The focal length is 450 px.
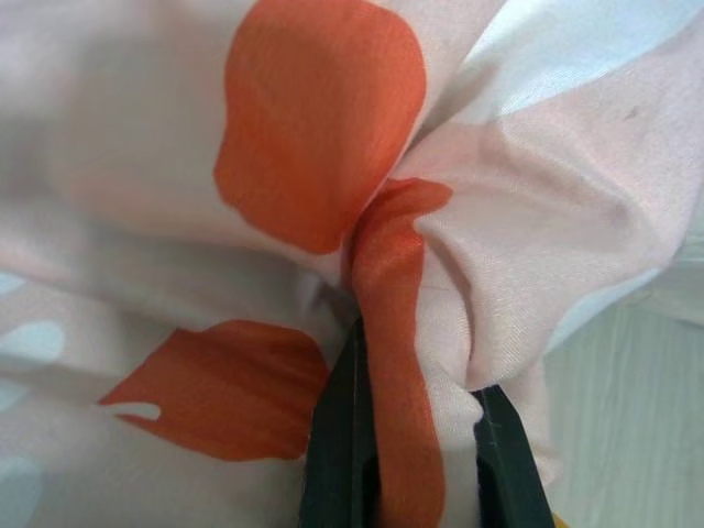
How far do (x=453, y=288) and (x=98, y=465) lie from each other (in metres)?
0.07

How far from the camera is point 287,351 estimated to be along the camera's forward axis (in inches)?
3.64

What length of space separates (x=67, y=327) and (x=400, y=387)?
64 mm

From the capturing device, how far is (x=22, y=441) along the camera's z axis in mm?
76

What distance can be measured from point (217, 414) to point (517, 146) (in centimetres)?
7.7

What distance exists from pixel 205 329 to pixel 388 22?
0.06 m

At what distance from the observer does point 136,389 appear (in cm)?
8.5

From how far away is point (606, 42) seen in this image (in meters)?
0.09

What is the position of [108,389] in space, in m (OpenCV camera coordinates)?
(-0.046, 0.025, 0.084)

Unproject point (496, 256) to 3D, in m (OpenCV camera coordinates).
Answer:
(0.022, 0.000, 0.068)

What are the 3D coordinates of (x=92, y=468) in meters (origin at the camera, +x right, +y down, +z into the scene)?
(-0.045, 0.036, 0.077)

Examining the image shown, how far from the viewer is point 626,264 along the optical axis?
0.268ft

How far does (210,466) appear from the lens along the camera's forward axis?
0.268ft

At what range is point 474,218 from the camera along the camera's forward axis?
0.245 feet

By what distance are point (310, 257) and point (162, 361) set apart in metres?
0.04

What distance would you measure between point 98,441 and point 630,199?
10.9 centimetres

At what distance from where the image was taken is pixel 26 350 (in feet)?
0.27

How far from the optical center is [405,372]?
6.3 centimetres
